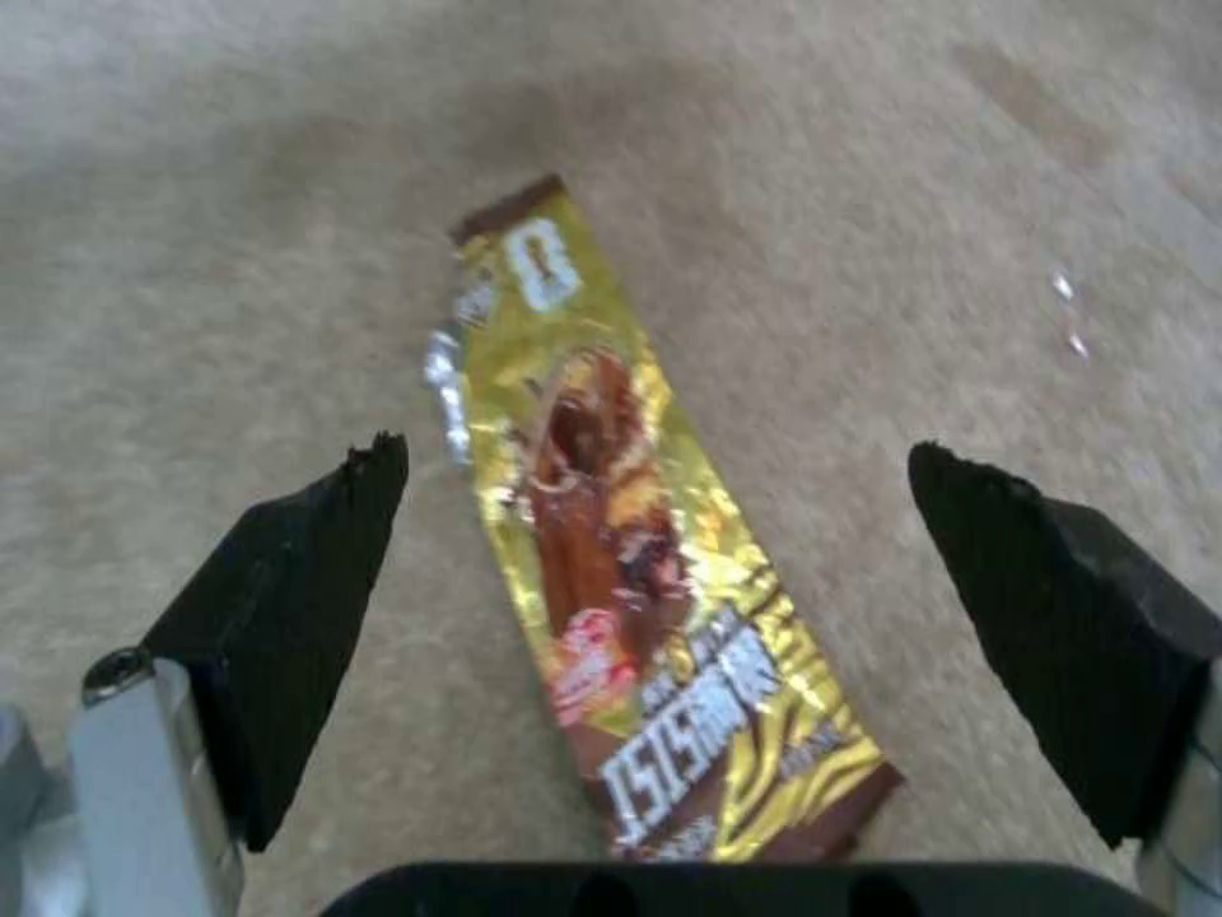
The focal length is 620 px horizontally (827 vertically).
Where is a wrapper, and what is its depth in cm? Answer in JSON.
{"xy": [719, 740], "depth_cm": 16.8}
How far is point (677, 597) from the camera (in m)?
0.190
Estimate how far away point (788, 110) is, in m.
0.354
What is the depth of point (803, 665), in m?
0.181
